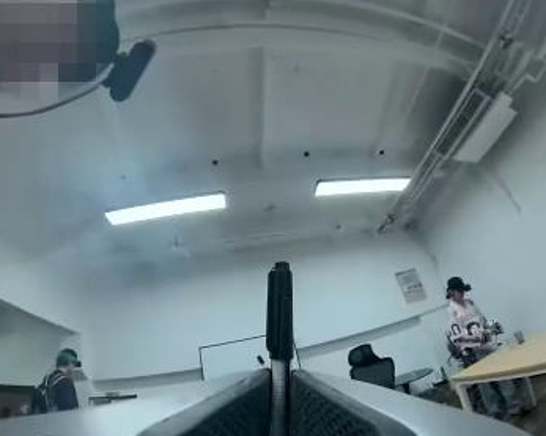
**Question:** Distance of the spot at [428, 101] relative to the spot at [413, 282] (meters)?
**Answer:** 2.72m

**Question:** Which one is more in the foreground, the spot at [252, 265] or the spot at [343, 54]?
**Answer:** The spot at [343, 54]

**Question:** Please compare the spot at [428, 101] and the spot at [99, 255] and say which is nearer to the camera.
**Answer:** The spot at [428, 101]

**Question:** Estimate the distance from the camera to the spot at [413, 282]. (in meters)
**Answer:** 3.47m

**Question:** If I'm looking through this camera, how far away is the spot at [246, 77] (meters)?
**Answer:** 2.15m

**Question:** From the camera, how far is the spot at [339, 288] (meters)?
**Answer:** 3.39m

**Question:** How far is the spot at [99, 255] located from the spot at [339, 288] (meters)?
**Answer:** 3.86m

